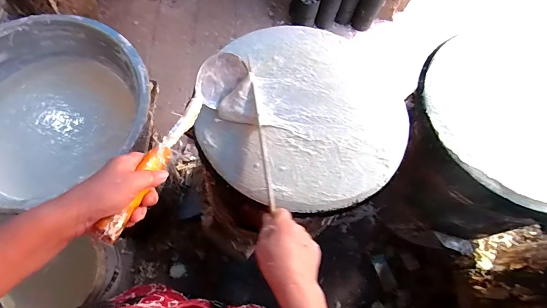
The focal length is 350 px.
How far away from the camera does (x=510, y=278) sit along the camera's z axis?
33.37 inches

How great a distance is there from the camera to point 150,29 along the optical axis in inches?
70.15

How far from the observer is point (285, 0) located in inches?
73.94

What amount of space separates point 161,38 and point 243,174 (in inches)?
58.75

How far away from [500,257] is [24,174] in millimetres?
1169

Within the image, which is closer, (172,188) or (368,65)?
(368,65)

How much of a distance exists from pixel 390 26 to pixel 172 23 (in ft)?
3.66

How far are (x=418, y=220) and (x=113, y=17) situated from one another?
69.03 inches

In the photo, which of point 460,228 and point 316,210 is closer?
point 316,210

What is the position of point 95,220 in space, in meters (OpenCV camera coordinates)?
(-0.183, 0.068, 0.345)

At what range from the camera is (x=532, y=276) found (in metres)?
0.78

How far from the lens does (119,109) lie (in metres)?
0.89

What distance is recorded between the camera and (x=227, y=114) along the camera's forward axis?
59.5cm

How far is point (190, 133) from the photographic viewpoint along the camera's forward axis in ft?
1.97

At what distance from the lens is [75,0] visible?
4.877ft

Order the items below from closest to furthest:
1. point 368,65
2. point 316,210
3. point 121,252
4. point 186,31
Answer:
point 316,210
point 368,65
point 121,252
point 186,31

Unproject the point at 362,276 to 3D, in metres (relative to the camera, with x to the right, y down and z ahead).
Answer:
(0.308, 0.431, 1.286)

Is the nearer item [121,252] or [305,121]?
[305,121]

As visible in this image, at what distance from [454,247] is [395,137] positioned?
0.31m

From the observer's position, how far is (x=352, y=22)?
5.938ft

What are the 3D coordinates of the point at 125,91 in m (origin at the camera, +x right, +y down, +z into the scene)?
(-0.391, -0.164, 0.897)

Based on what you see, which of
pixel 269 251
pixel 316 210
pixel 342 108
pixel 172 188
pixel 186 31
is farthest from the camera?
pixel 186 31

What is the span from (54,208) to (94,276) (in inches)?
24.36
